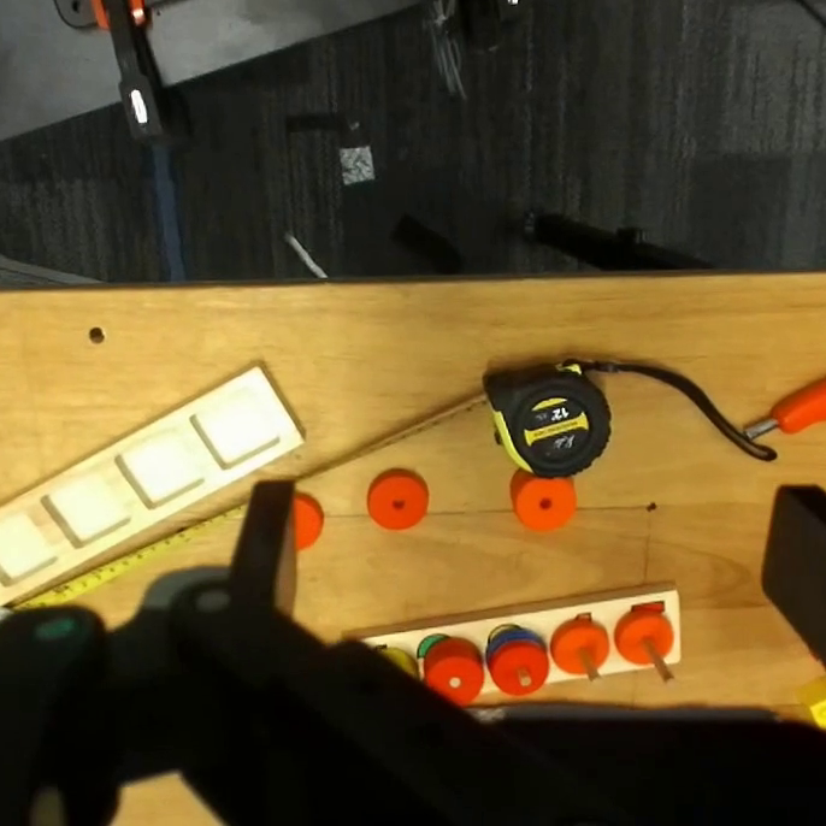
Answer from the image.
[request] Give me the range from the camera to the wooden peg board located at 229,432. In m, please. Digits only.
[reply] 0.514
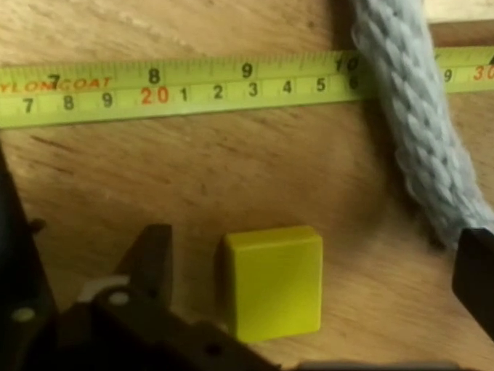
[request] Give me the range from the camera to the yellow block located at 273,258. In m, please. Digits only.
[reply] 0.150
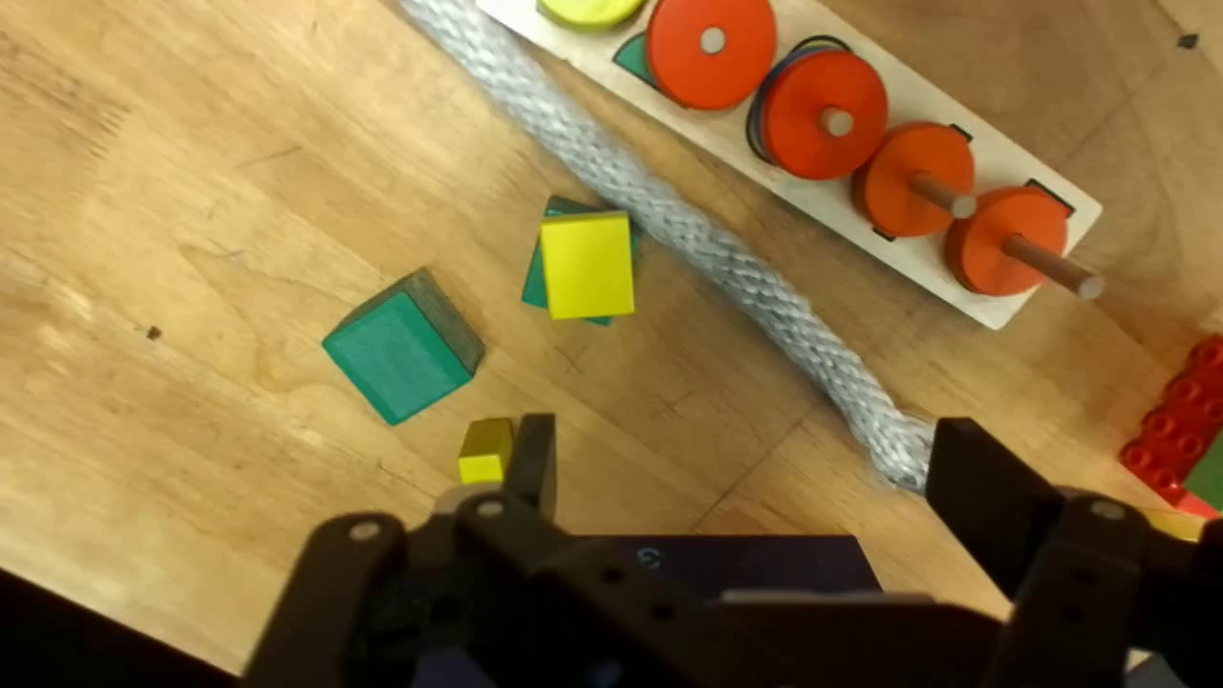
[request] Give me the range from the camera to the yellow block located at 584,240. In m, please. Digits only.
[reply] 0.207
